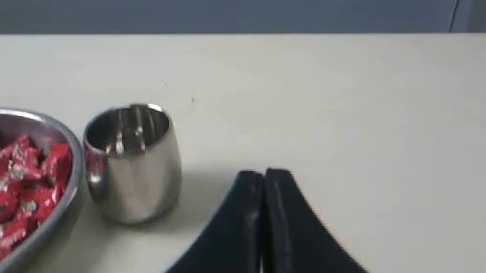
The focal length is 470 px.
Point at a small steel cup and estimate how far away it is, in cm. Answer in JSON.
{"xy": [132, 155], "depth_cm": 34.4}
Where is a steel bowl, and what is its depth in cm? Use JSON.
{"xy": [12, 121], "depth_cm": 45.8}
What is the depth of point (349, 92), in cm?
56.7
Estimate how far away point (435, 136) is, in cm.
49.6
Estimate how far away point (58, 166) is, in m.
0.402
